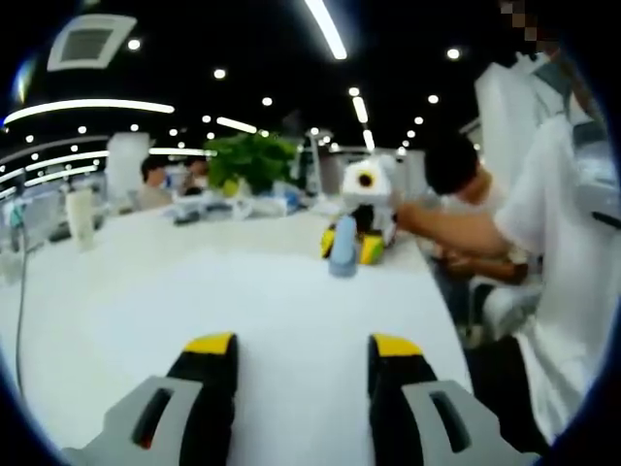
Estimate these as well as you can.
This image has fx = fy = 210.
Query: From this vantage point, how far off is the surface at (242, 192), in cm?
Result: It's about 59.3 cm away.
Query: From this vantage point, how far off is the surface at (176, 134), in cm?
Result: It's about 423.1 cm away.
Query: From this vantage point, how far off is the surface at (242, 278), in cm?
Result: It's about 21.2 cm away.
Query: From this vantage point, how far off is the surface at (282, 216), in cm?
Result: It's about 57.5 cm away.
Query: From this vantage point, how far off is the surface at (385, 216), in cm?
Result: It's about 29.3 cm away.
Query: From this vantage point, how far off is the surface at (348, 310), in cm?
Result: It's about 16.1 cm away.
